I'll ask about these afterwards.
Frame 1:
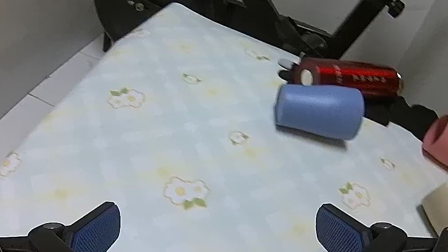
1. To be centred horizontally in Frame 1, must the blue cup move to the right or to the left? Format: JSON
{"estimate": "left"}
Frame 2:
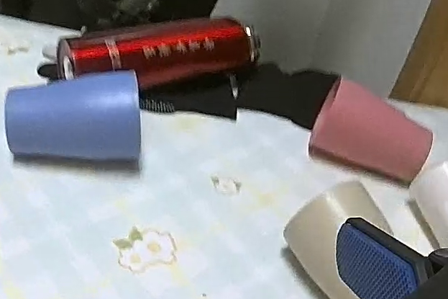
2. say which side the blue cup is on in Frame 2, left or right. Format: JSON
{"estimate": "left"}
